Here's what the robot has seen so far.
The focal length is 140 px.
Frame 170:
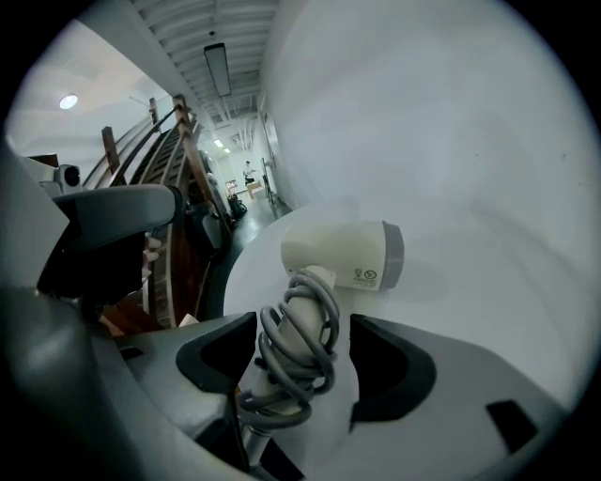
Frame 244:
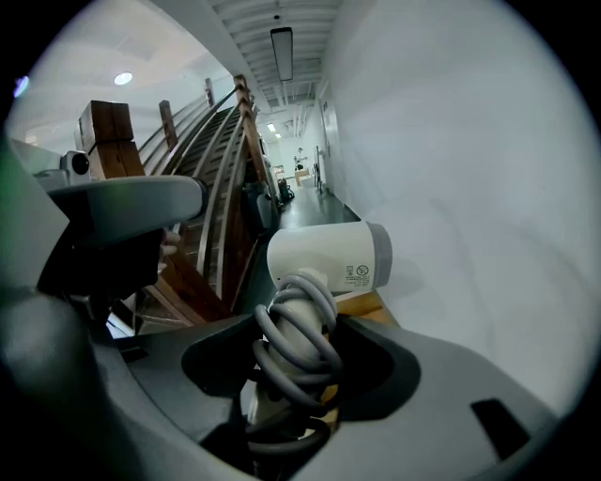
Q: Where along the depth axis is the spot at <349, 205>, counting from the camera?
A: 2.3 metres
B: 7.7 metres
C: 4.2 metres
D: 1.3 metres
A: A
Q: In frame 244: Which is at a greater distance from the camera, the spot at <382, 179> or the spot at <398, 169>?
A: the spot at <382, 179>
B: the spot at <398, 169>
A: A
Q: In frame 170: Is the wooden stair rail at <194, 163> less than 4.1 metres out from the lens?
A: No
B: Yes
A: B
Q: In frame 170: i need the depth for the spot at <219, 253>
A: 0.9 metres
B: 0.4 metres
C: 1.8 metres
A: C
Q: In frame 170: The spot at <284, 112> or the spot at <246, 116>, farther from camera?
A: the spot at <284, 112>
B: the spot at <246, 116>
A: B
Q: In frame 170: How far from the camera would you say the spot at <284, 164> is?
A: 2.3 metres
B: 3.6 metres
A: A
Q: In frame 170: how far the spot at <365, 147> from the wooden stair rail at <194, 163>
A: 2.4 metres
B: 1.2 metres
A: A
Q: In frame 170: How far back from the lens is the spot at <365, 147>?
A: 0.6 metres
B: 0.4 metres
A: A
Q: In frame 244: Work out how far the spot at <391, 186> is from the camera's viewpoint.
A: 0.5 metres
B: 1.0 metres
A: B
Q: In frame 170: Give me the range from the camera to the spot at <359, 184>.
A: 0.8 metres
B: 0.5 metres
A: A
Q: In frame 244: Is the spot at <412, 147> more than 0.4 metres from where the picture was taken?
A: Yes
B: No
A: A
